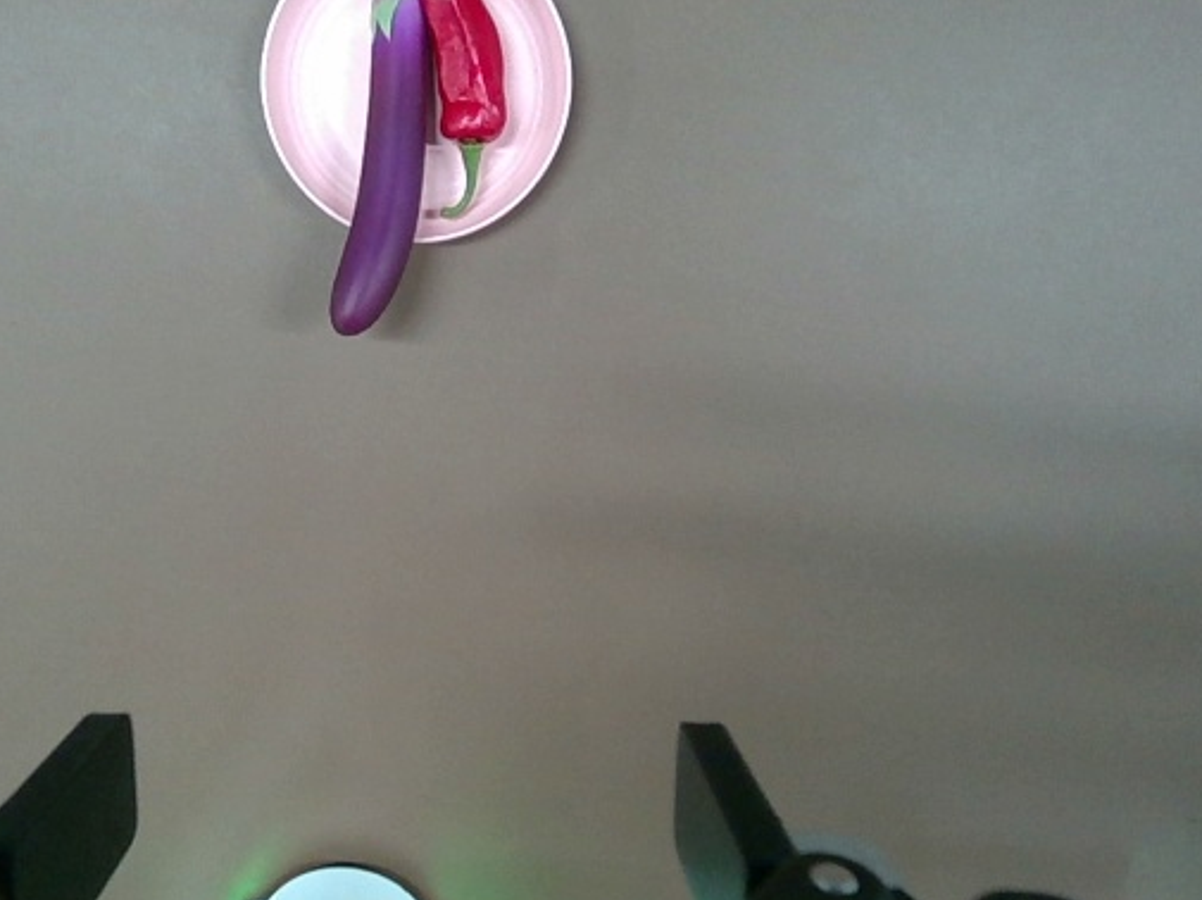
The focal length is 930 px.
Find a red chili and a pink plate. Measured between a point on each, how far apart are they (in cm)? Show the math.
Red chili: pixel (465, 36), depth ≈ 56.5 cm
Pink plate: pixel (317, 53), depth ≈ 60.3 cm
Difference across the image ≈ 9.7 cm
Depth difference = 60.3 − 56.5 = 3.8 cm
Total distance = √(difference across the image² + depth difference²) = √(9.7² + 3.8²) = 10.4 cm
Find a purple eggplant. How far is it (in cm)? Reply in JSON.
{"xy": [386, 215], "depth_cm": 56.5}
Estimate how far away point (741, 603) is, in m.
0.686
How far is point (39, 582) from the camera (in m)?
0.691
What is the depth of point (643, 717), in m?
0.707
